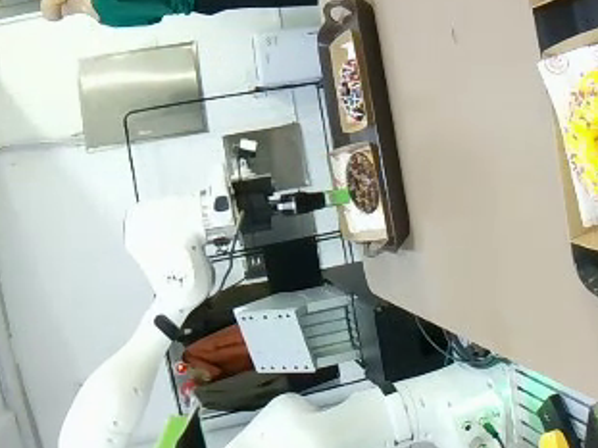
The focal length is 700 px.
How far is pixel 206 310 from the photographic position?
419.6cm

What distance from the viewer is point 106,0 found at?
2.810 metres

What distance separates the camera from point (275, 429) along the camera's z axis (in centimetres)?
109.7

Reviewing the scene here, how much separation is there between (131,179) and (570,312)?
158.30 inches

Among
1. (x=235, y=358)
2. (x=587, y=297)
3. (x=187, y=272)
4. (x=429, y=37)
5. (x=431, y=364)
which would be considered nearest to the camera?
(x=587, y=297)

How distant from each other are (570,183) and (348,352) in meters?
1.803

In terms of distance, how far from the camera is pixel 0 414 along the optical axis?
153.74 inches

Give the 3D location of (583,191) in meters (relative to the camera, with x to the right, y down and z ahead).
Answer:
(0.203, -0.024, 0.471)

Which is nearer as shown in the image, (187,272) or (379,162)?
(379,162)

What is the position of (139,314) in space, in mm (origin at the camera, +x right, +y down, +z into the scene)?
(-1026, 570, 4374)

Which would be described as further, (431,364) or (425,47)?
(431,364)

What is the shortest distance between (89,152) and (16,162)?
50.5 centimetres

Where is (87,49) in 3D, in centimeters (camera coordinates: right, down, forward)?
(-139.2, -112.9, 432.9)

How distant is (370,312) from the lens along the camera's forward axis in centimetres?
196.2

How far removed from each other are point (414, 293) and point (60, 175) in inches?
147.78

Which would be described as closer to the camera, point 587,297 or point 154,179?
point 587,297

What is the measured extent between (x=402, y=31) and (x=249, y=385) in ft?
11.318

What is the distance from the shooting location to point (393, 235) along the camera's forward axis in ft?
3.191

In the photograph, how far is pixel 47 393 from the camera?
4345 mm

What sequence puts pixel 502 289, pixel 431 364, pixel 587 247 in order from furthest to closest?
1. pixel 431 364
2. pixel 502 289
3. pixel 587 247

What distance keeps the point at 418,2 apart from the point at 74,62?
12.996ft

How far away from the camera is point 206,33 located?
14.338 ft

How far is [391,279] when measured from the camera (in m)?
1.124
